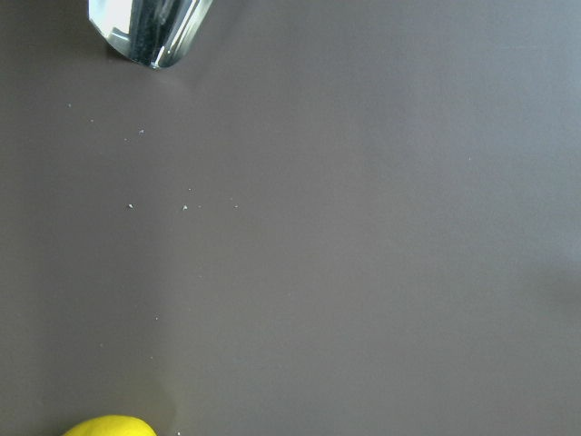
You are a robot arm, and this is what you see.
Query: What's the distance to the point at [115, 371] from the camera position, in centimeters?
Result: In camera coordinates, the point at [115, 371] has a depth of 32.4 cm.
Query: What's the distance to the point at [551, 371] from the camera position, in centimeters?
Result: In camera coordinates, the point at [551, 371] has a depth of 35.0 cm.
Query: What's the distance to the point at [483, 123] from the camera position, in centimeters?
Result: In camera coordinates, the point at [483, 123] has a depth of 32.8 cm.
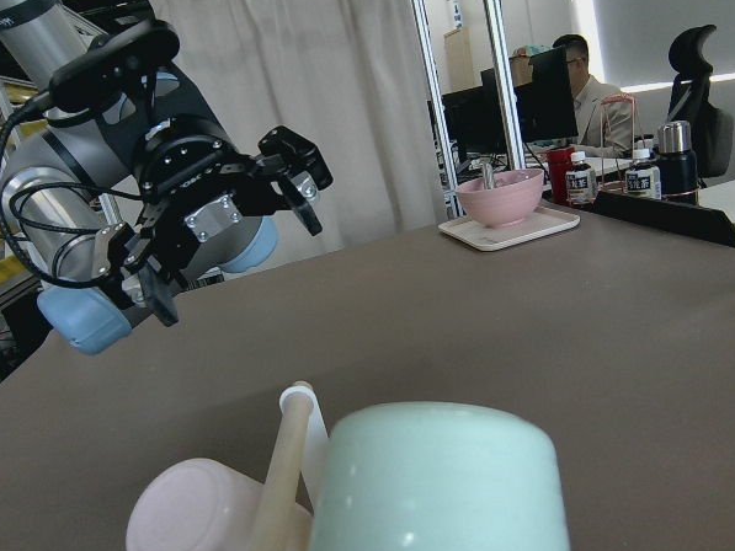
Query: What's the distance to the point at [478, 276] from the camera position, in centimeters?
Result: In camera coordinates, the point at [478, 276] has a depth of 97.7 cm.
Query: What's the distance to the point at [198, 199] from the camera position, in centimeters?
Result: In camera coordinates, the point at [198, 199] has a depth of 32.8 cm.
Query: What's the distance to the point at [6, 520] from the camera position, in centimeters?
Result: In camera coordinates, the point at [6, 520] has a depth of 59.4 cm.
